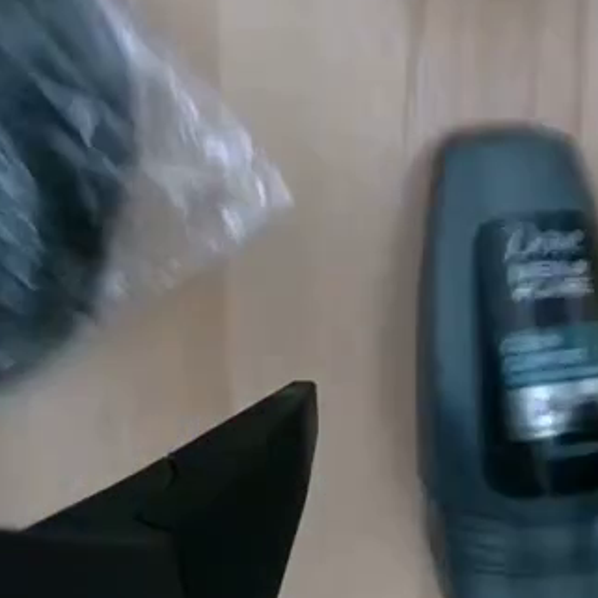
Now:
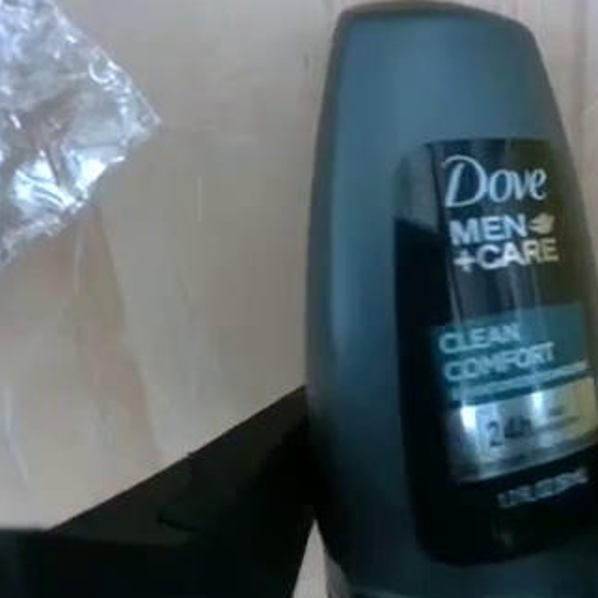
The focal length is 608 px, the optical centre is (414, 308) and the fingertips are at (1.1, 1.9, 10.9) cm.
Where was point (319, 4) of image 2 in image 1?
[401, 142]
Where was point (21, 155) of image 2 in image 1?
[195, 214]
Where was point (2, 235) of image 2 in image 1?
[169, 268]
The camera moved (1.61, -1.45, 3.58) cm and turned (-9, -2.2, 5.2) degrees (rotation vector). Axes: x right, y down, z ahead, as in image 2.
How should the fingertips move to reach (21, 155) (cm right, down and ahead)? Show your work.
In image 1: (195, 214)
Lens distortion: small
With the camera's turn undone = (195, 214) rotated by (9, 2.2, -5.2) degrees = (202, 135)
Parallax in x = 202 - 21 = 181 px
Pixels from centre = 202 - 414 = -212 px
Depth = (focal length * move right - pixels from centre * move ahead) / parallax = (608 * 1.61 - (-212) * 3.58) / 181 = (978.88 - (-758.96)) / 181 = 1737.84 / 181 = 9.6 cm
Right of the camera = (x - centre x) * depth / focal length = (21 - 414) * 9.6 / 608 = -6.2 cm
Down from the camera = (y - centre y) * depth / focal length = (155 - 308) * 9.6 / 608 = -2.4 cm
Offset = (right, down, depth) - fingertips = (-6.2, -2.4, 9.6) - (1.1, 1.9, 10.9) = (-7.3, -4.3, -1.3) cm
Is that point where the fingertips would close? no
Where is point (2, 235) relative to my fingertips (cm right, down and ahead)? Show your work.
In image 1: (169, 268)
Lens distortion: small
With the camera's turn undone = (169, 268) rotated by (9, 2.2, -5.2) degrees = (184, 193)
Parallax in x = 184 - 2 = 182 px
Pixels from centre = 184 - 414 = -230 px
Depth = (focal length * move right - pixels from centre * move ahead) / parallax = (608 * 1.61 - (-230) * 3.58) / 182 = (978.88 - (-823.4)) / 182 = 1802.28 / 182 = 9.9 cm
Right of the camera = (x - centre x) * depth / focal length = (2 - 414) * 9.9 / 608 = -6.7 cm
Down from the camera = (y - centre y) * depth / focal length = (235 - 308) * 9.9 / 608 = -1.2 cm
Offset = (right, down, depth) - fingertips = (-6.7, -1.2, 9.9) - (1.1, 1.9, 10.9) = (-7.8, -3.1, -1.0) cm
Is that point where the fingertips would close? no
